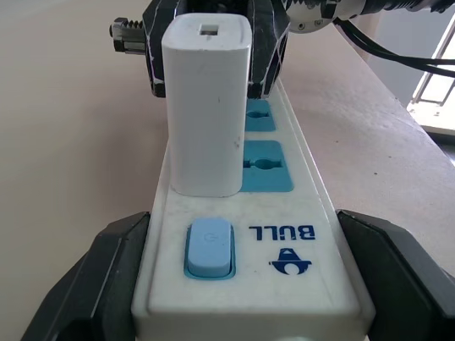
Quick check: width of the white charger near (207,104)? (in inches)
I'd estimate 0.8in.
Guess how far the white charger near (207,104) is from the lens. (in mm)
About 87mm.
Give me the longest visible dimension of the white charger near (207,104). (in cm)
It comes to about 5.4cm.
